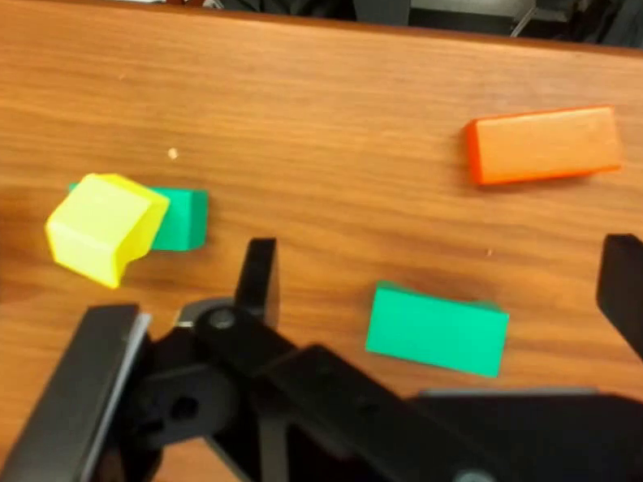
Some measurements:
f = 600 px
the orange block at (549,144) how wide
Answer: Somewhere near 3.1 centimeters.
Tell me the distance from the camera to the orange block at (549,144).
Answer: Around 28.4 centimeters.
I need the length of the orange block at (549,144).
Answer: around 6.9 centimeters
